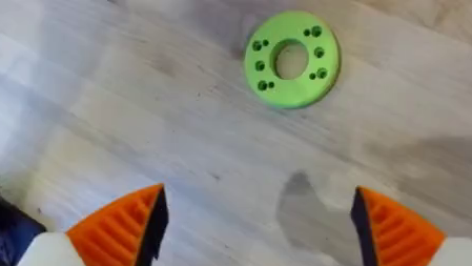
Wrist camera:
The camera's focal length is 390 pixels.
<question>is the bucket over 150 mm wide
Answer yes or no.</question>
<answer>not in view</answer>
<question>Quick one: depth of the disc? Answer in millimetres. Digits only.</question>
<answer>376</answer>
